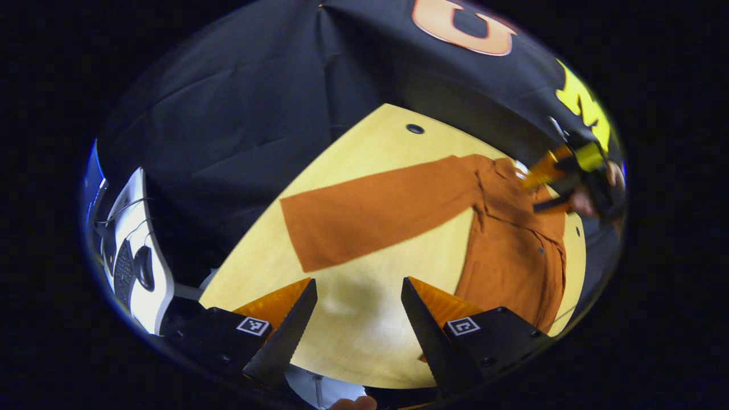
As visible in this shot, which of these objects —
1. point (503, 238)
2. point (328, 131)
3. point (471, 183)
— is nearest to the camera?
point (503, 238)

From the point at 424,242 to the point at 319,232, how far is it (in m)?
0.152

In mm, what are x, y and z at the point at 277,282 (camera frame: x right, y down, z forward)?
(-108, 102, 194)

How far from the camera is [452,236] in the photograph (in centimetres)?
27.0

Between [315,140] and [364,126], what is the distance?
269 millimetres

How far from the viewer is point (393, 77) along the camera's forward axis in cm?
40.6

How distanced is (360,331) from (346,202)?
20.6 cm

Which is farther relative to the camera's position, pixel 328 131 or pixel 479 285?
pixel 328 131

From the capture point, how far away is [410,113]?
0.497m

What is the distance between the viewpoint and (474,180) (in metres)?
0.343

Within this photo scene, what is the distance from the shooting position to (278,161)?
0.601m

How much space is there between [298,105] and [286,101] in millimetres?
44

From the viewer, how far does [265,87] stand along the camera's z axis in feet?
1.110

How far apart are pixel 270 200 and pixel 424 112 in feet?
2.448

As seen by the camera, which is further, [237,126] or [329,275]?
[237,126]

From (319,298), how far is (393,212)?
6.89 inches

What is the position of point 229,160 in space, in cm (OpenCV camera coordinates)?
(-45.4, -19.4, 47.7)

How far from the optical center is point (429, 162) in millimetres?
362

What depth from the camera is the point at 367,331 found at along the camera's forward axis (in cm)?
17.7

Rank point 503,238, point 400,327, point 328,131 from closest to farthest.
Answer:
point 400,327, point 503,238, point 328,131

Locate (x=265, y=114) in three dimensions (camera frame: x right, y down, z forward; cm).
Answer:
(-29.0, -32.5, 41.5)

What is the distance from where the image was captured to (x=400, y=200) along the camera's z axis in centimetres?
29.2

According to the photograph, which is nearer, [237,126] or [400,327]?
[400,327]
